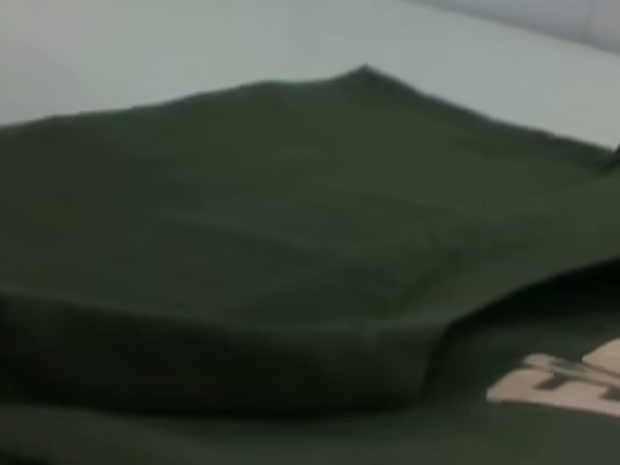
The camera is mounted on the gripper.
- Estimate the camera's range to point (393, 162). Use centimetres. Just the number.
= 61.1
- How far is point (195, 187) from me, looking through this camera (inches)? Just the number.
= 21.2
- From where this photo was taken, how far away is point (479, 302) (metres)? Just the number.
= 0.402
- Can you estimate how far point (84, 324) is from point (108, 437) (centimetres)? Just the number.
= 3.9
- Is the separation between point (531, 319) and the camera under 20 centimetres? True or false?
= false
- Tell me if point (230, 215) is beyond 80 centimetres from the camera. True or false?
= false
